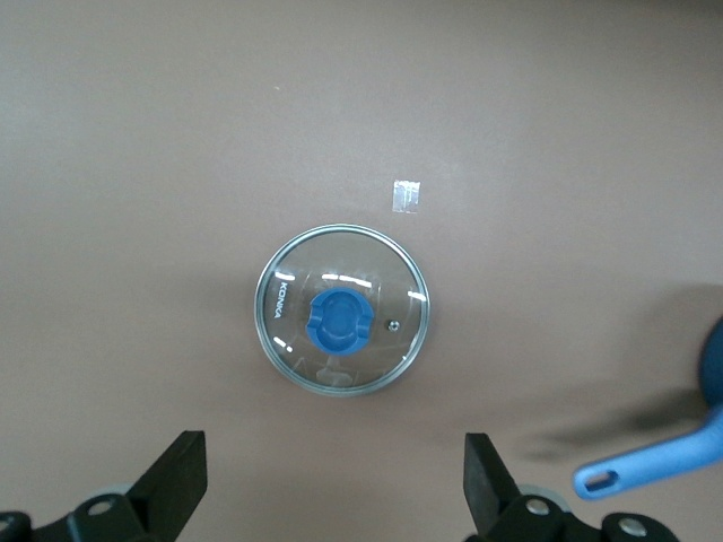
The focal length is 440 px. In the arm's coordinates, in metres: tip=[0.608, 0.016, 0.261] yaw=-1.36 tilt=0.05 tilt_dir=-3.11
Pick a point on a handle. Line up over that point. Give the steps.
Handle: at (608, 477)
Going straight down, the gripper lands at: (355, 311)
Error right in the picture ≈ 0.206 m
Error up in the picture ≈ -0.133 m
Picture right, in the arm's axes = (cos(yaw), sin(yaw)) = (cos(-1.36), sin(-1.36)) = (0.209, -0.978)
Picture up, in the arm's axes = (-sin(yaw), cos(yaw)) = (0.978, 0.209)
Move = error right × picture right + error up × picture up = 0.206 × (0.209, -0.978) + (-0.133) × (0.978, 0.209) = (-0.087, -0.229) m
Goal = tip + move = (0.608, 0.016) + (-0.087, -0.229) = (0.521, -0.213) m
Distance to move = √((-0.087)² + (-0.229)²) = 0.245 m
Already lined up (within 0.02 m)? 0.245 ≥ 0.02, so no
